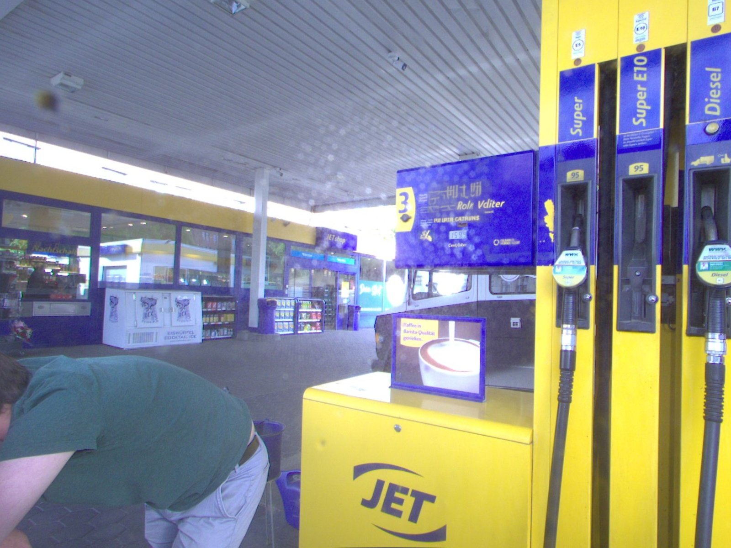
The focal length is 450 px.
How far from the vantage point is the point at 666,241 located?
1.10m

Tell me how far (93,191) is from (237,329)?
465cm

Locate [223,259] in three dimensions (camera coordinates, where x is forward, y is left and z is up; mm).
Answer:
(18072, 5588, 550)

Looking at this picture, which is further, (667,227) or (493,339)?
(493,339)

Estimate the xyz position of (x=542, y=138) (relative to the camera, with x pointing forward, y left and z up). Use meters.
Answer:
(1.17, -0.47, 0.35)

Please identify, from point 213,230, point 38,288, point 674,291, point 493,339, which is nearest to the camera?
point 674,291

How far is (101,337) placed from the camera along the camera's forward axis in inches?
399

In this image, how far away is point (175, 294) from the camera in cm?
1058

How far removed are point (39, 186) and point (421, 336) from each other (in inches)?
321

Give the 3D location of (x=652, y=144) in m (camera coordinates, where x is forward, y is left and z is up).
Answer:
(1.05, -0.69, 0.30)

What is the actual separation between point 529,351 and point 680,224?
4.40 metres

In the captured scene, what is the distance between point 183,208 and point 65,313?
11.5ft

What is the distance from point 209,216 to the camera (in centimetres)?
1220

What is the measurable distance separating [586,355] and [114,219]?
11.3 meters

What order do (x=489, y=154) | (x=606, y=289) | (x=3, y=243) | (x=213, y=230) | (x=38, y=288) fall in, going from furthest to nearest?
(x=213, y=230)
(x=38, y=288)
(x=3, y=243)
(x=489, y=154)
(x=606, y=289)

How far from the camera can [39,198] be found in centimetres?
922

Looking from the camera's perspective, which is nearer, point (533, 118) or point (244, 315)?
point (533, 118)

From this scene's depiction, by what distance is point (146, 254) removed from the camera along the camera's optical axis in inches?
618

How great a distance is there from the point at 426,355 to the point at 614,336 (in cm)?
225

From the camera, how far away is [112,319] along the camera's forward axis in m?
9.92

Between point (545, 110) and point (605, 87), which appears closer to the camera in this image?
point (545, 110)

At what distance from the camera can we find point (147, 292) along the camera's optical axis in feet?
33.0

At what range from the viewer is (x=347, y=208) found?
55.6ft
